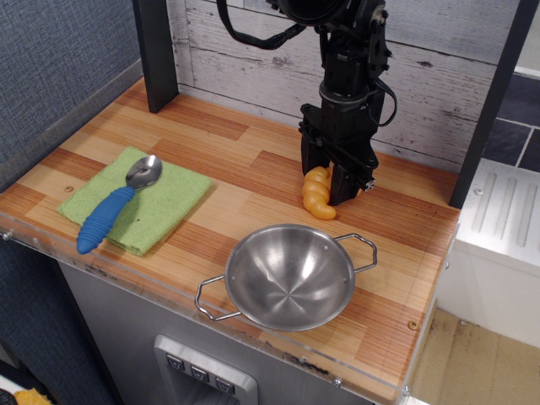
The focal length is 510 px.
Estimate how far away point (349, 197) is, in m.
0.480
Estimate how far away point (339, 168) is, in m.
0.442
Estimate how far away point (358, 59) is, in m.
0.389
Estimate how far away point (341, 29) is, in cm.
33.9
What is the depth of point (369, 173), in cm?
42.8
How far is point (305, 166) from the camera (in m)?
0.494
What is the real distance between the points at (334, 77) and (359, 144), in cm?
6.6
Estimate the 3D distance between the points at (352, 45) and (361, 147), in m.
0.097
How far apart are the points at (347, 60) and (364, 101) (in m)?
0.040
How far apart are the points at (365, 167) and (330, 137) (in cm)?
4.4
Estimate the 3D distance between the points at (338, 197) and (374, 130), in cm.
6.7
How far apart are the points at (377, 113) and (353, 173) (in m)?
0.055
